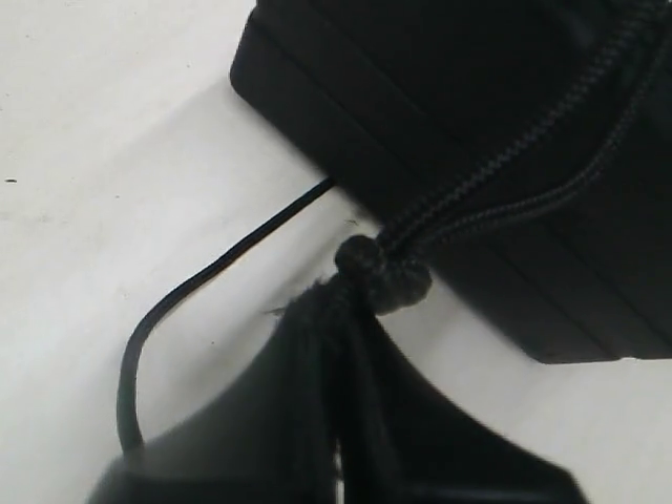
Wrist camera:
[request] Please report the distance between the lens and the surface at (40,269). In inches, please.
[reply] 10.9 in
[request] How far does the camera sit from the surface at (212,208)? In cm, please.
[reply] 30.5 cm
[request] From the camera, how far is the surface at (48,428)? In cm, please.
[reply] 26.3 cm
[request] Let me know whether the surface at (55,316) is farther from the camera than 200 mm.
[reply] yes
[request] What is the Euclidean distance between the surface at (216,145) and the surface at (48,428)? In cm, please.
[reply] 17.5 cm
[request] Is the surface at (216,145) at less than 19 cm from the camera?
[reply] no
